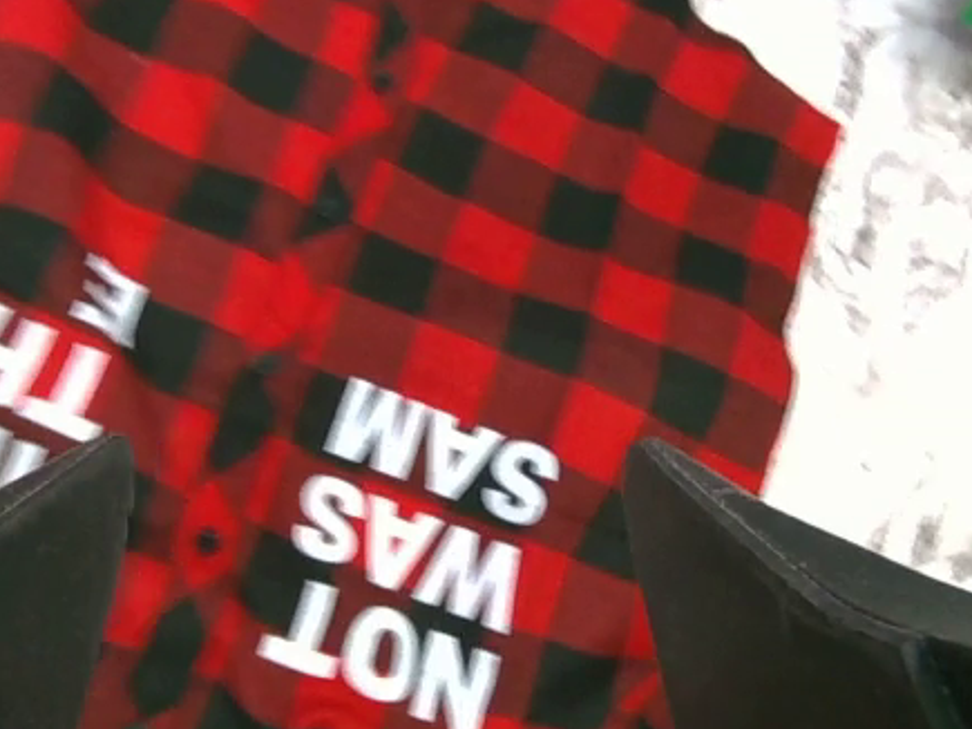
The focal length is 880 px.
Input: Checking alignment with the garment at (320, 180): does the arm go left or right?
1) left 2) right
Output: 1)
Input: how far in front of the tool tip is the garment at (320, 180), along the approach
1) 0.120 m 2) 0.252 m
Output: 2)
